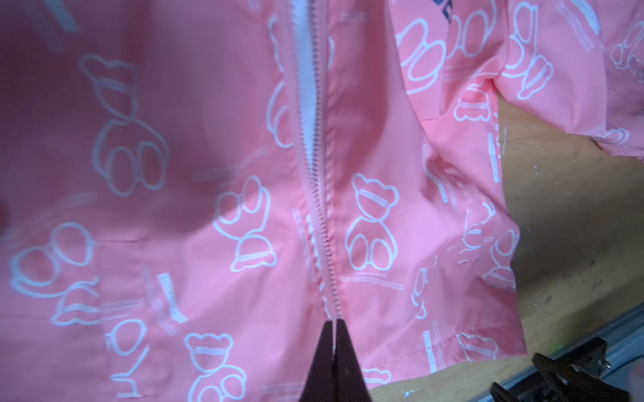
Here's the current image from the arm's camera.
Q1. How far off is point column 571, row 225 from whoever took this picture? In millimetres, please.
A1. 297 mm

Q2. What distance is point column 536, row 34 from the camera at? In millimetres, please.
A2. 172 mm

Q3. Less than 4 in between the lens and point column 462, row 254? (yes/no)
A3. no

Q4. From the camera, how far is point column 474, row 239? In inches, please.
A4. 7.8 in

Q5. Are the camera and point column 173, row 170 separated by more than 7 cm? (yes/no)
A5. yes

